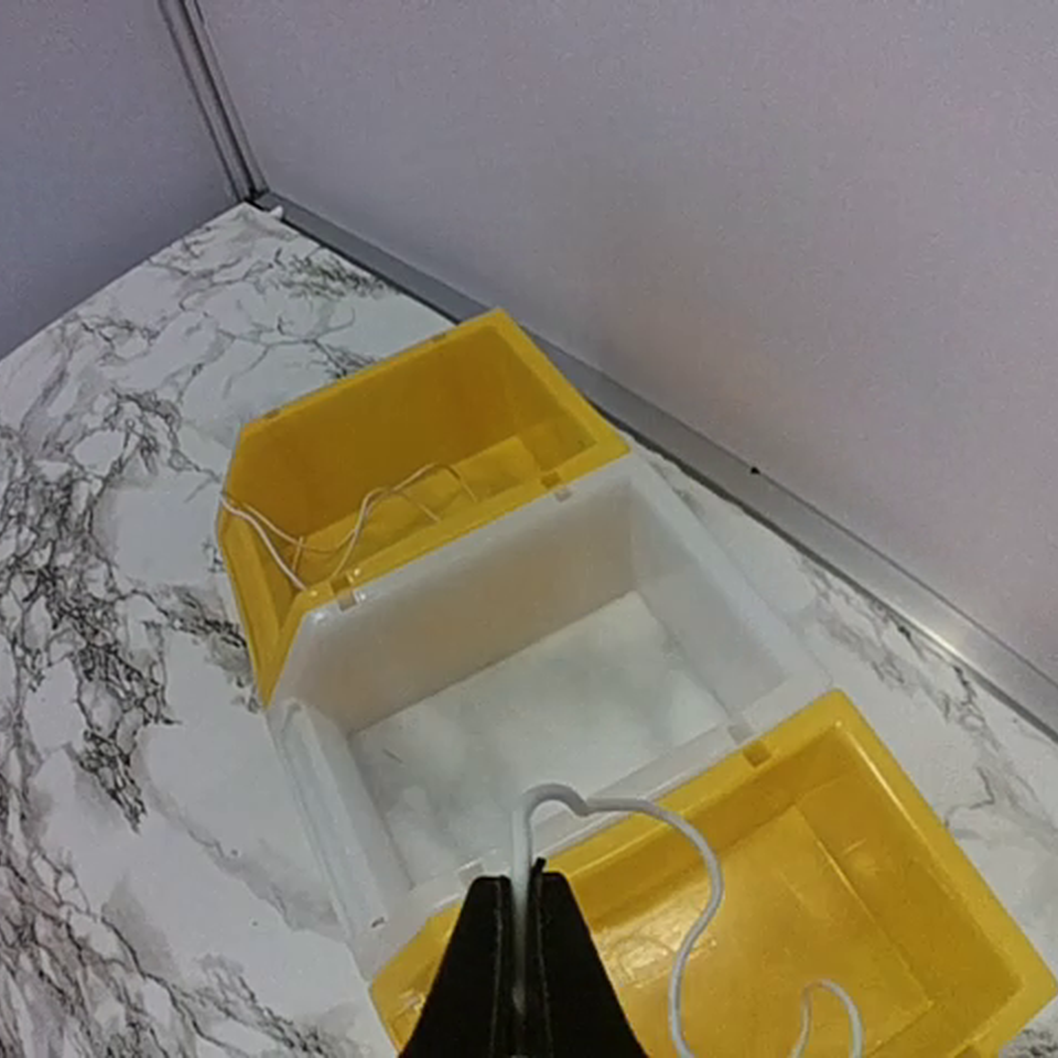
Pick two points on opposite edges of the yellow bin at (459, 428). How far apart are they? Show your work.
Physical size ≈ 18.0 cm
Edge pixels: (231, 581), (548, 361)
Size in pixels = √((548 - 231)² + (581 - 361)²) = 386 px
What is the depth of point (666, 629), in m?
0.324
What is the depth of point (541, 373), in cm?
32.8
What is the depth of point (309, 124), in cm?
55.7
